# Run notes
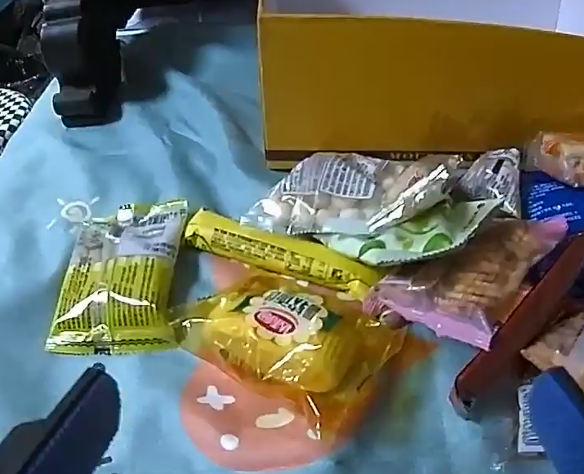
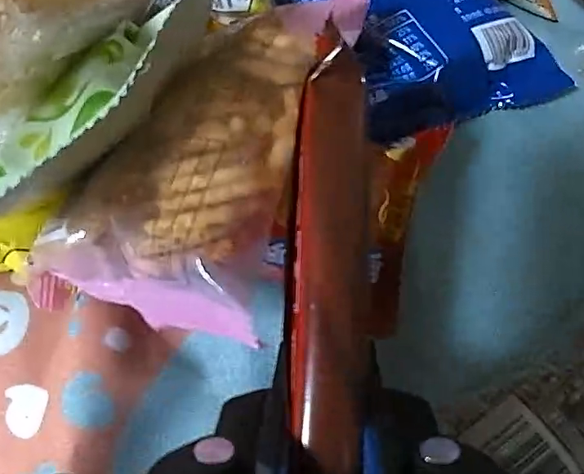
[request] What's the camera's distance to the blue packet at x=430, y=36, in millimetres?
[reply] 148
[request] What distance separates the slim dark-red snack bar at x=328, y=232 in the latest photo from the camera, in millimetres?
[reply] 93
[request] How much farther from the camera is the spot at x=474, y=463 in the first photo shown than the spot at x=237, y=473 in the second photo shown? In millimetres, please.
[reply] 138
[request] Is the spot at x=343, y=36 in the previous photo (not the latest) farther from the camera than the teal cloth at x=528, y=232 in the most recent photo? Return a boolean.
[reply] True
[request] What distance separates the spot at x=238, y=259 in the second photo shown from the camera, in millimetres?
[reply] 94
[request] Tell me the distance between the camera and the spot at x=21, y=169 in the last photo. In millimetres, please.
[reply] 101
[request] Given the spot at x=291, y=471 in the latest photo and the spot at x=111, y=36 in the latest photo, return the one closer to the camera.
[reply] spot at x=291, y=471 in the latest photo
